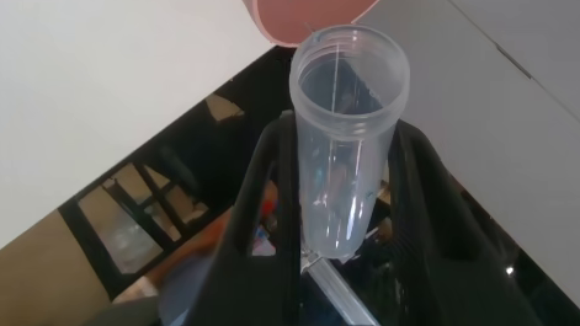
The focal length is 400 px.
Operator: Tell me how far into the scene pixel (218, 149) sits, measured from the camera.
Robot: about 99 cm
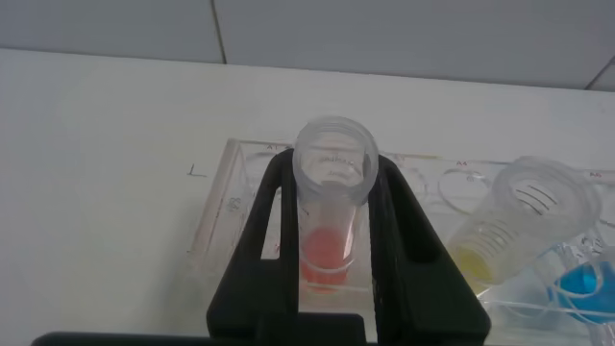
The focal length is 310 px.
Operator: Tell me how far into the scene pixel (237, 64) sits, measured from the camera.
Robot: about 35 cm
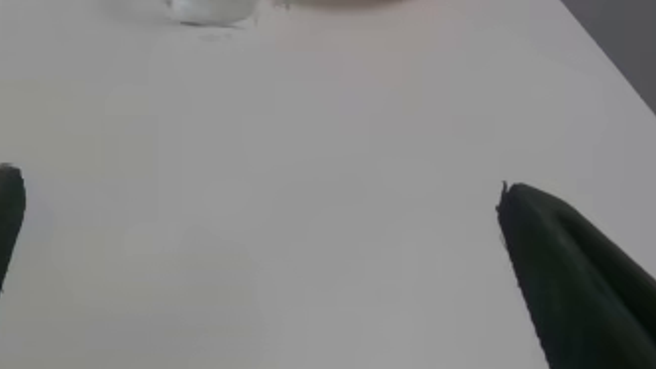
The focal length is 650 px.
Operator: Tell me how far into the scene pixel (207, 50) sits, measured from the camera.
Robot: about 44 cm
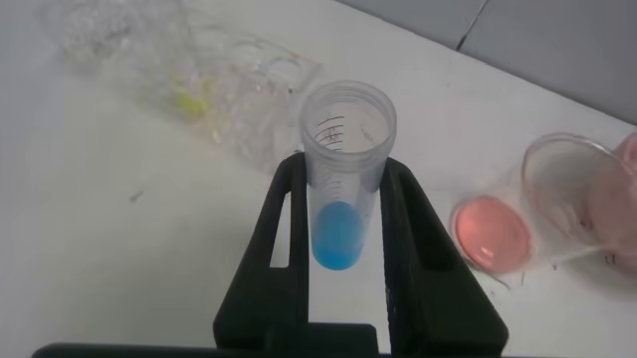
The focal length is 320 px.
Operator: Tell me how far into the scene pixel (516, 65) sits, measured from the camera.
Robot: about 38 cm
